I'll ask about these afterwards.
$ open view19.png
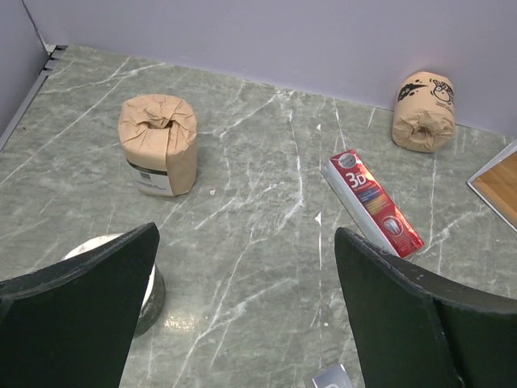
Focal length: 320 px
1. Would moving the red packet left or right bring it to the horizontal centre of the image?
left
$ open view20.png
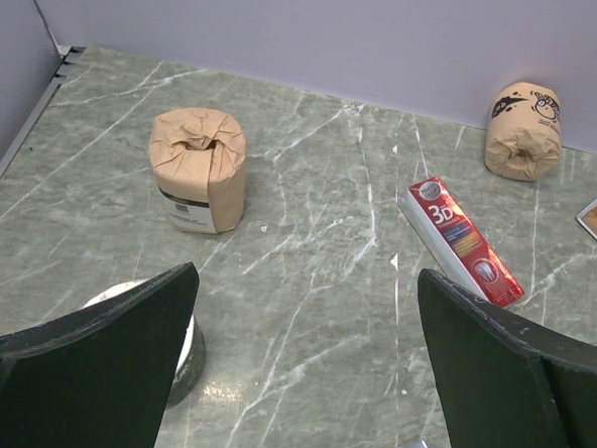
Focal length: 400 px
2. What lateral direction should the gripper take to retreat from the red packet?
left
